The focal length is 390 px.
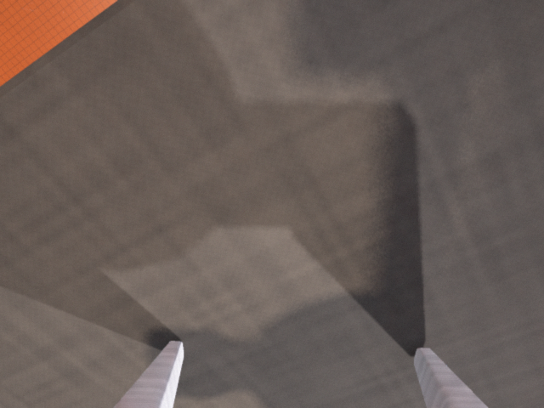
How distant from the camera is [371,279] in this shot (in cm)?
10.8

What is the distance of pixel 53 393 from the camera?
13.3 centimetres

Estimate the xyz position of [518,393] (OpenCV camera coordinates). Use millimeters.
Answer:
(84, 64, 133)

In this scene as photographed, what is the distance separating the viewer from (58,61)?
0.263 feet

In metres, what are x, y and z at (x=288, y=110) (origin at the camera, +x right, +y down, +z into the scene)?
(0.004, -0.020, 0.085)

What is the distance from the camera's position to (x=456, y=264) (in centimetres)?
10.6

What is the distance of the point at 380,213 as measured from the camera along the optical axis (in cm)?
9.8

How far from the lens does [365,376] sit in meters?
0.129

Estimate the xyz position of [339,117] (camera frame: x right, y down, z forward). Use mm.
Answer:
(15, -19, 86)

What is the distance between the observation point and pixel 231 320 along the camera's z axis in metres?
0.116

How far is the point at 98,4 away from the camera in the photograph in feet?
2.397

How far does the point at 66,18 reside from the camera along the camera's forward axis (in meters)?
0.742
